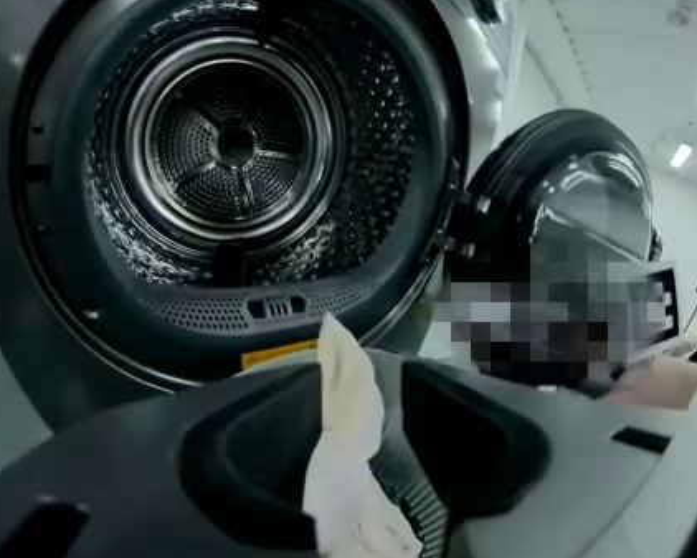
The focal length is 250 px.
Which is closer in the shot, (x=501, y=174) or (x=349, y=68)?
(x=501, y=174)

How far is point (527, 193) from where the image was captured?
0.886 feet

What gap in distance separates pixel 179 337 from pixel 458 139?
40.6cm

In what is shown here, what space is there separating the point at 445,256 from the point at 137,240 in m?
0.63

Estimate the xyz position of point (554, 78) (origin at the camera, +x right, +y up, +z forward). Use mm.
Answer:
(2569, 2410, 1905)

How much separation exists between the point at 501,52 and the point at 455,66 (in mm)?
128

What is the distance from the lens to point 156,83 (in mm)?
350

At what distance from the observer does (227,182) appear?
57.0 centimetres

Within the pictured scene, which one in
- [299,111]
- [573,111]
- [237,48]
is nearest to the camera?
[573,111]

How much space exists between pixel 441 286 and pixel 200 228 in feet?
1.89

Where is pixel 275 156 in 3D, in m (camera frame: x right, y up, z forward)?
(-0.200, 0.324, 0.599)

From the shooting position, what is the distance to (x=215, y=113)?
470 mm

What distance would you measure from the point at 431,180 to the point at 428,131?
67 mm

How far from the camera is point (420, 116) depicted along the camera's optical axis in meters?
0.26

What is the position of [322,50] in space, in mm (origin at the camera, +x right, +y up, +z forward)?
(-66, 527, 434)

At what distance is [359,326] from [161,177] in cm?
56.0

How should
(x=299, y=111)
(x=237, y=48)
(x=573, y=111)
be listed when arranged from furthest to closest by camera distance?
1. (x=299, y=111)
2. (x=237, y=48)
3. (x=573, y=111)

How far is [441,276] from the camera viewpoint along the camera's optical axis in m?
0.39

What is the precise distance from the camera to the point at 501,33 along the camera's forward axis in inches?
8.52

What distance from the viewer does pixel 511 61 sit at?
0.845 ft

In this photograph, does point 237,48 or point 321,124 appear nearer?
point 237,48

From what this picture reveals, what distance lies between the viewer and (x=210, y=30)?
329mm

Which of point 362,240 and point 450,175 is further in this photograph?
point 362,240
